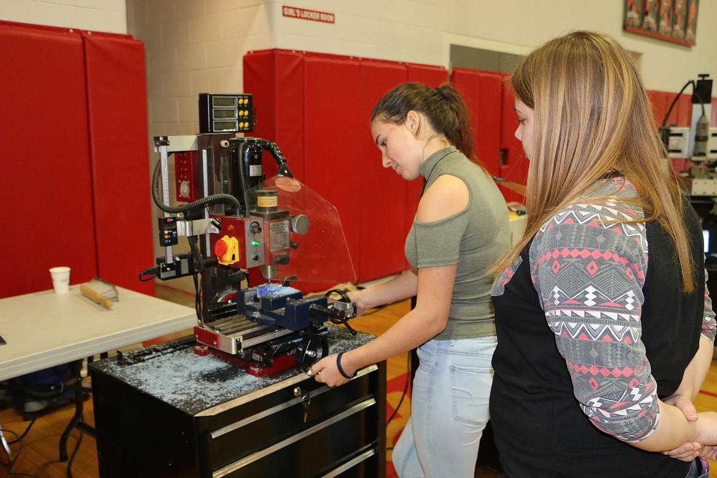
* **the aztec pattern sleeve at (599,312) depth value:** 1.64 m.
* **camera range to the red wall padding at (119,157):** 4.00 m.
* **farther from lens, the table leg at (76,412) or the electronic equipment on counter at (248,244):** The table leg.
* **measured depth of the clear safety shield at (304,233):** 2.50 m.
* **depth of the surface at (283,393):** 2.38 m.
